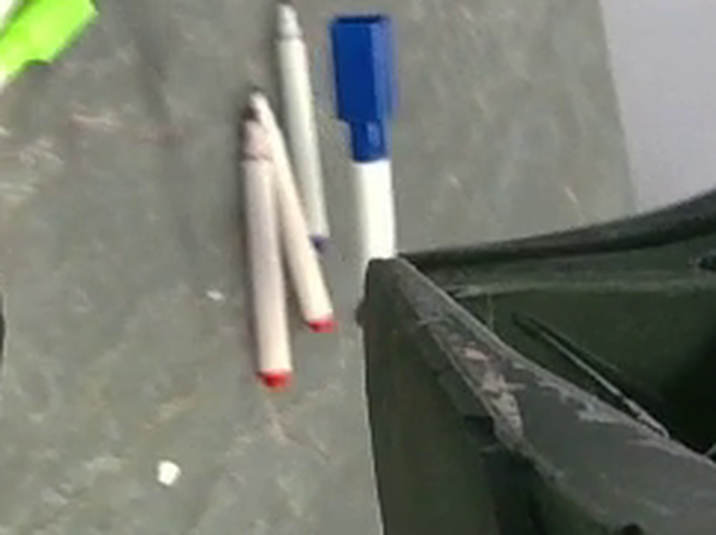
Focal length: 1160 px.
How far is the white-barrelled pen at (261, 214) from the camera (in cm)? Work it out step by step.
Physical span ≈ 8.6 cm
Edges: (254, 116), (274, 386)
Apparent span = √((274 − 254)² + (386 − 116)²) = 271 px
Distance = focal length × physical span / apparent span = 1160 × 8.6 / 271 = 36.8 cm
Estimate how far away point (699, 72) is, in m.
0.709
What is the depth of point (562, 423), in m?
0.090
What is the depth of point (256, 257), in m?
0.367
